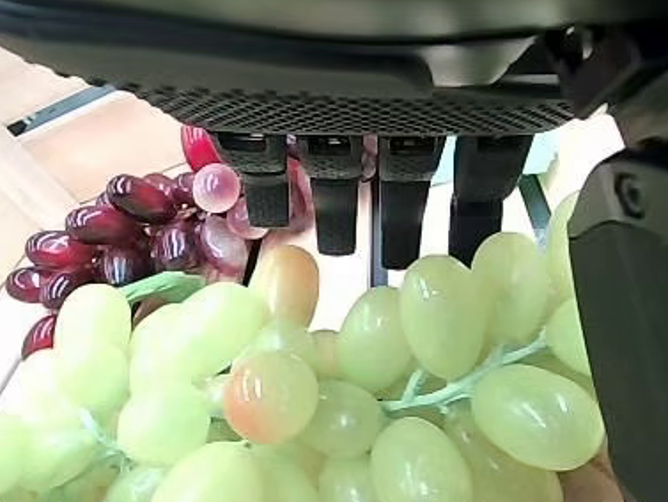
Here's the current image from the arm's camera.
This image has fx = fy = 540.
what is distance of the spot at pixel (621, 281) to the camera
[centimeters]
6.1 centimeters
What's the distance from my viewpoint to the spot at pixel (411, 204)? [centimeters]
14.2 centimeters
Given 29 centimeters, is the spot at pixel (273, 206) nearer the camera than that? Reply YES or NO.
YES
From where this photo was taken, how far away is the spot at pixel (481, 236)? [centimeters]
14.6 centimeters
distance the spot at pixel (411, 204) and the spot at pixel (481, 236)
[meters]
0.022 meters
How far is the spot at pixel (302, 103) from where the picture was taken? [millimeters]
81 millimeters
